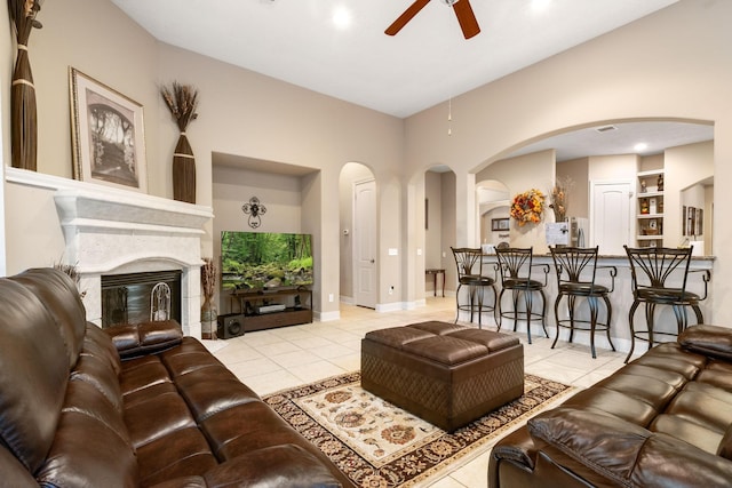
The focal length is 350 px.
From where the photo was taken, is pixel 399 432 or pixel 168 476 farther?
pixel 399 432

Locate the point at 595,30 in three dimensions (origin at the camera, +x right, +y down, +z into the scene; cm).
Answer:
(250, -233, 382)

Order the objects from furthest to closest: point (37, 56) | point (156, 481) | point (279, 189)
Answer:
point (279, 189) > point (37, 56) > point (156, 481)

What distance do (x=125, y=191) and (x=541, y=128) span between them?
4.68 m

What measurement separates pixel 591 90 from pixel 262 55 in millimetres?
3936

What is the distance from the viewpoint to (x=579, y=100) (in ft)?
13.4

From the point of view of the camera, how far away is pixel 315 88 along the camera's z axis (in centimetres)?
529

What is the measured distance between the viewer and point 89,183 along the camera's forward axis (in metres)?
3.03

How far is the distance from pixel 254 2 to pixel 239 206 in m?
2.74

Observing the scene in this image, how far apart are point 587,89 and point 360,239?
4.23 m

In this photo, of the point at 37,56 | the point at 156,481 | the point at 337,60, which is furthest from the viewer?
the point at 337,60

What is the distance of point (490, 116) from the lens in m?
4.99

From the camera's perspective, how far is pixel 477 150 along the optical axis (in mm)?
5113

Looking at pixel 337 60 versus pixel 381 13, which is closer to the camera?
pixel 381 13

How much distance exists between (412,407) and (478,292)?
9.94 feet

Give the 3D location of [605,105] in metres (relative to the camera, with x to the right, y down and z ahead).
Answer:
(2.66, -1.54, 3.88)

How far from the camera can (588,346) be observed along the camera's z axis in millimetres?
3988

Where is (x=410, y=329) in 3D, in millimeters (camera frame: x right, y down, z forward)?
(344, 670, 2732)

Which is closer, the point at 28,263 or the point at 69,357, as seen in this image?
the point at 69,357

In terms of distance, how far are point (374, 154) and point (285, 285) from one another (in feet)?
8.91

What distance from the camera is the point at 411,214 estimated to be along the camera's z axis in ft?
21.2

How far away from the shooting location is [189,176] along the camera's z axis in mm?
4094

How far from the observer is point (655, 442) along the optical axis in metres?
0.80
